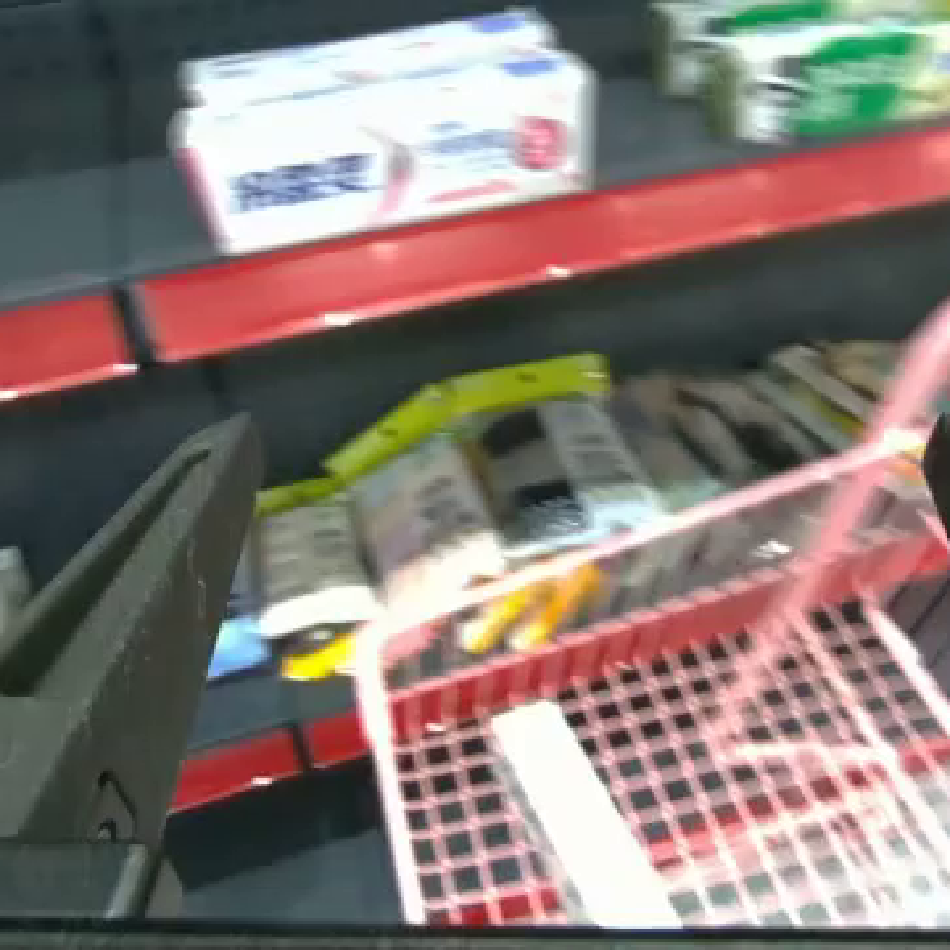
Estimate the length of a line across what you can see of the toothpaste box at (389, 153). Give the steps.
True size ≈ 6.4 cm
Edge pixels: (377, 82), (401, 223)
Size in pixels = √((401 − 377)² + (223 − 82)²) = 143 px
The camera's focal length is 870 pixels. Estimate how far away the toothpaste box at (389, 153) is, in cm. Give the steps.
Distance from the camera = focal length × true size ÷ size in pixels = 870 × 6.4 ÷ 143 = 38.9 cm
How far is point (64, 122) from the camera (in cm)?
54.2
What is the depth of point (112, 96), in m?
0.572
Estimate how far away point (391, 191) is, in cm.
41.2
